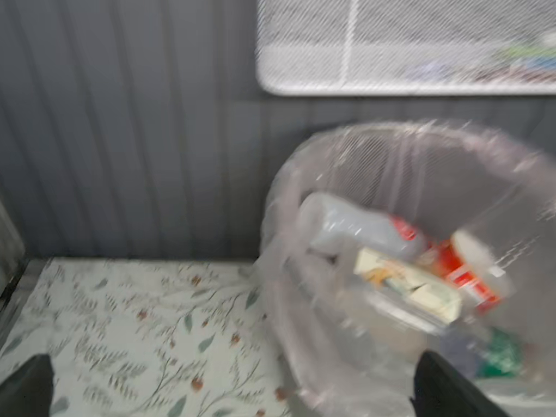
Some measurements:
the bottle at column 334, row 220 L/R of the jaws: Right
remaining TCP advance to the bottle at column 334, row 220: 22.3 centimetres
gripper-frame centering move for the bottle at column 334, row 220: 10.0 centimetres to the right, then 11.0 centimetres down
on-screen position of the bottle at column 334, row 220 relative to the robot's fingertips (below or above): Above
